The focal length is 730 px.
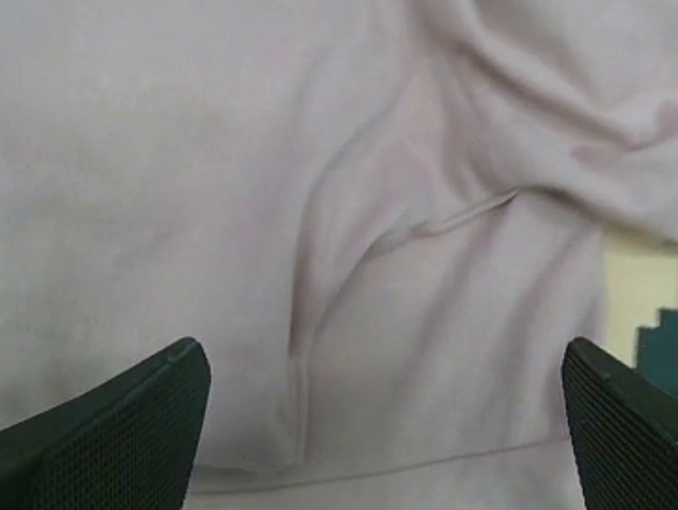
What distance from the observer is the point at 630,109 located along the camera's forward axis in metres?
0.211

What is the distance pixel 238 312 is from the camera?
19.6 cm

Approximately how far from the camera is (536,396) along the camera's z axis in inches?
8.21

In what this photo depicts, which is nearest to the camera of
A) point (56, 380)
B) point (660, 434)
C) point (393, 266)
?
point (660, 434)

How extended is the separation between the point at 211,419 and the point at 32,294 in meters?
0.054

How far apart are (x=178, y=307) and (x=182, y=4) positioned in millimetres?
80

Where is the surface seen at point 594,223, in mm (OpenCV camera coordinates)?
(78, -10, 216)

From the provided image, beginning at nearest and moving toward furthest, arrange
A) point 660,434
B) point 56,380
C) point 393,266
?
point 660,434
point 56,380
point 393,266

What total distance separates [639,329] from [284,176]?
11.9cm

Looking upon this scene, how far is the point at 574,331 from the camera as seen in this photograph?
0.671 ft

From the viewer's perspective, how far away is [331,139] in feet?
0.665

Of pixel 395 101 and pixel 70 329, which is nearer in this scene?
pixel 70 329

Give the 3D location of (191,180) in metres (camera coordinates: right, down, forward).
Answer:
(-0.038, -0.020, 0.197)

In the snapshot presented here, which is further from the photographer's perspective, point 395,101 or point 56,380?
point 395,101

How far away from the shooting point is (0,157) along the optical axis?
0.193m

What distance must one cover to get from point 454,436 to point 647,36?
0.130 metres

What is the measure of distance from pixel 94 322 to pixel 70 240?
0.022 m

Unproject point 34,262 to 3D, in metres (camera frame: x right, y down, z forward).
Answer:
(-0.076, 0.002, 0.191)

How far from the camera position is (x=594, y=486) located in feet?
0.400

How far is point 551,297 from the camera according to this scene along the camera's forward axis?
8.17 inches

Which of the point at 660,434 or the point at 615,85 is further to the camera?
the point at 615,85

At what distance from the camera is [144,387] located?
0.394 ft

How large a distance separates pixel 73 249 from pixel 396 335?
8.9 centimetres
